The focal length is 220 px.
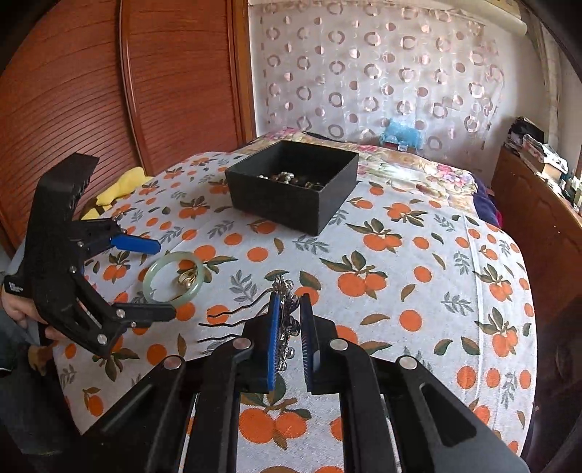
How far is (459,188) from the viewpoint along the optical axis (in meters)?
0.92

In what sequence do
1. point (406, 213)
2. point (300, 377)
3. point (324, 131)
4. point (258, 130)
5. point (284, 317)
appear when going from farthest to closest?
1. point (258, 130)
2. point (324, 131)
3. point (406, 213)
4. point (300, 377)
5. point (284, 317)

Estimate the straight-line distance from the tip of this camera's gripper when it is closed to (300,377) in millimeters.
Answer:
57

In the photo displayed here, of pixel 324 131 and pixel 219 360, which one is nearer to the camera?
pixel 219 360

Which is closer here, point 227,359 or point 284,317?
point 227,359

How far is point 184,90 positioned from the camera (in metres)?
0.82

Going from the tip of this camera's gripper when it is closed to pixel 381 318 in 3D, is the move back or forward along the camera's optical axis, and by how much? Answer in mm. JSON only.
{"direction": "forward", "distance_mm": 38}

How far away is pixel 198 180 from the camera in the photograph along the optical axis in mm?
371

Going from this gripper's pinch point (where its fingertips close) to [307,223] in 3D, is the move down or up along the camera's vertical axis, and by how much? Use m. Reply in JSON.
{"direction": "up", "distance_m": 0.059}

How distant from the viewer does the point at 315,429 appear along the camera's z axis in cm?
10.9

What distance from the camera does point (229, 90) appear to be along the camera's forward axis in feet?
3.55

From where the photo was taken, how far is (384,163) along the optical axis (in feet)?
3.64

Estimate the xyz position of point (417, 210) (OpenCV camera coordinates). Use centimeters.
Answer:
(17.7, -4.8, 27.2)

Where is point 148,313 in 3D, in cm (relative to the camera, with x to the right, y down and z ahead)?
(-10.8, 5.2, 14.1)

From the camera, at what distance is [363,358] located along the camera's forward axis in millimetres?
70

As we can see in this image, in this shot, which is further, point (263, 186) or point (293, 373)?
point (263, 186)

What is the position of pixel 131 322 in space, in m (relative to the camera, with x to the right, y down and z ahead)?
(-0.115, 0.057, 0.127)

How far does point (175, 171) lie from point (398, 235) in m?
0.44

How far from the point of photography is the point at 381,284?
19.1cm

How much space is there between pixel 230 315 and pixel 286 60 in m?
2.31

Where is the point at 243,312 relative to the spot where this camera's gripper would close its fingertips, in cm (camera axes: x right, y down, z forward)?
(-4.0, 2.0, 5.0)

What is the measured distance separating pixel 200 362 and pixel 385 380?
69 mm

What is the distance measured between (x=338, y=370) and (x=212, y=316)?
5.35 inches

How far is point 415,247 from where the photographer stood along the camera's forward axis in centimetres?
22.2

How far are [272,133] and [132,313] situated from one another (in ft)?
4.96

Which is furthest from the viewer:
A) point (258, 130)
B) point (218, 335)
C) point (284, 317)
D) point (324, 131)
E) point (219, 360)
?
point (258, 130)

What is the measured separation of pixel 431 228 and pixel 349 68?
1.97 m
